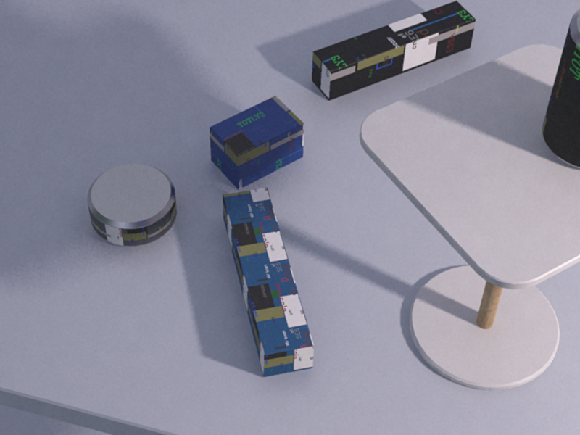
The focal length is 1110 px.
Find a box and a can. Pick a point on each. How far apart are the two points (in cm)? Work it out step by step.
Box: at (257, 142), depth ≈ 110.0 cm
Can: at (132, 204), depth ≈ 106.3 cm
Offset in the image plane ≈ 13.4 cm
Depth offset = 110.0 − 106.3 = 3.7 cm
Straight-line distance = √(offset in the image plane² + depth offset²) = √(13.4² + 3.7²) = 13.9 cm
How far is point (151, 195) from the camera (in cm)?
107.1
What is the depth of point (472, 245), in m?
0.783
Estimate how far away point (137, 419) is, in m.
0.950
